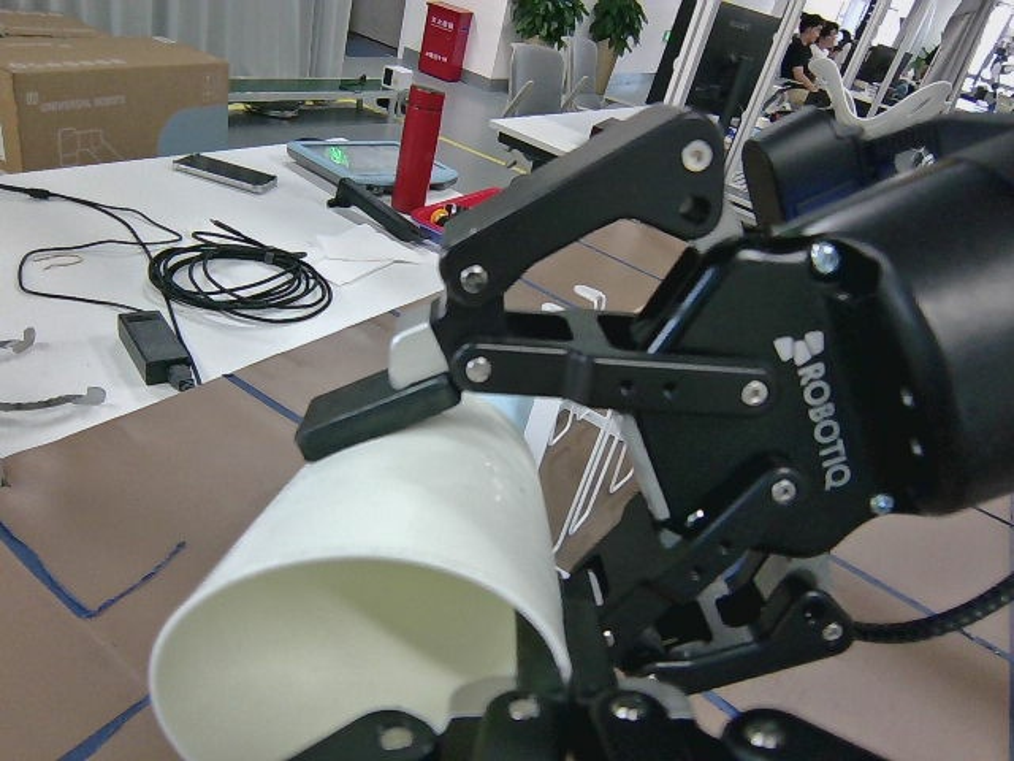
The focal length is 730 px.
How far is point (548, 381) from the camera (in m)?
0.153
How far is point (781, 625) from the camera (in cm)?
18.4
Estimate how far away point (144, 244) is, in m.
1.021
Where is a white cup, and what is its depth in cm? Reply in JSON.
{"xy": [371, 593], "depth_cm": 18.8}
